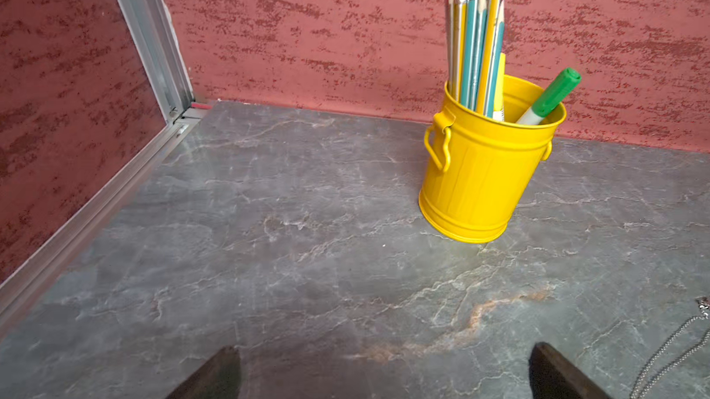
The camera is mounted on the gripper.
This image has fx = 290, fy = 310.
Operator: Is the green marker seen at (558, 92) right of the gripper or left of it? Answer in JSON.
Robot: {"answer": "right"}
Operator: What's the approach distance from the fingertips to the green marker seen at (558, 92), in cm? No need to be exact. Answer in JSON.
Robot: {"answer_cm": 17}
